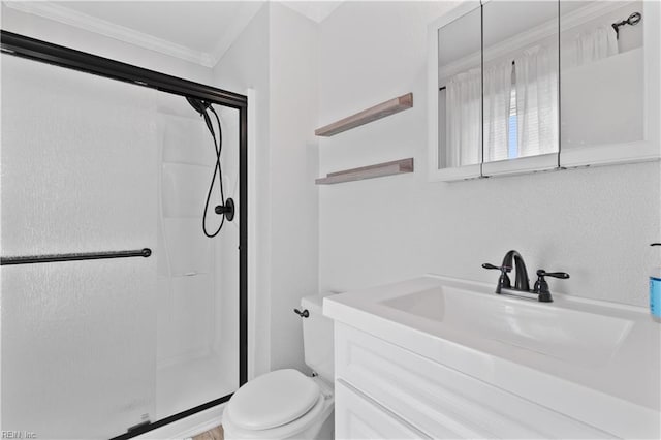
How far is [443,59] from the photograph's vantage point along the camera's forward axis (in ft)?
3.77

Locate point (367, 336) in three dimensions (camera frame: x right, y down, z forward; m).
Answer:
(0.09, 0.29, 0.80)

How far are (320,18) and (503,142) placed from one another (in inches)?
54.8

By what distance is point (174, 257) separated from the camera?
6.24 feet

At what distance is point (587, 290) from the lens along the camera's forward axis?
868mm

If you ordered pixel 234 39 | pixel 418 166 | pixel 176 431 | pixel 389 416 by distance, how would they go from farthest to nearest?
pixel 234 39
pixel 176 431
pixel 418 166
pixel 389 416

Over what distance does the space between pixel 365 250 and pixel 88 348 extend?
1.38 meters

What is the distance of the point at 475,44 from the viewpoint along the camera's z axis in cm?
107

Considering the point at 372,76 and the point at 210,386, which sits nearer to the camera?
the point at 372,76

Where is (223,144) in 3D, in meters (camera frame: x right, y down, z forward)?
(-0.65, -0.46, 1.92)

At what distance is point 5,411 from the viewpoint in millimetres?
1312

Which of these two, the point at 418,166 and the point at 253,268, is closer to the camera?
the point at 418,166

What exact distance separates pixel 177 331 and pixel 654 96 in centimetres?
224

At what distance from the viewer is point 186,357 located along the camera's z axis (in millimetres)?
1924

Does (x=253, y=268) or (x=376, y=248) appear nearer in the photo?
(x=376, y=248)

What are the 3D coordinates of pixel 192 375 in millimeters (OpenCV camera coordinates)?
(-821, 925, 1867)

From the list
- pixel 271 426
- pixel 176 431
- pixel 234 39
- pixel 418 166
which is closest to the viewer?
pixel 271 426

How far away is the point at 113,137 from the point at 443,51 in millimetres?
1534

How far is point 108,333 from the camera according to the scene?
1513 millimetres

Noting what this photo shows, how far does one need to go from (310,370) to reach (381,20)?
6.05 feet

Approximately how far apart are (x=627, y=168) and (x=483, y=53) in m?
0.55

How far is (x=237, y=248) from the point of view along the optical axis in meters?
1.87

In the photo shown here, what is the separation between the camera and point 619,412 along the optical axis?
1.36 feet
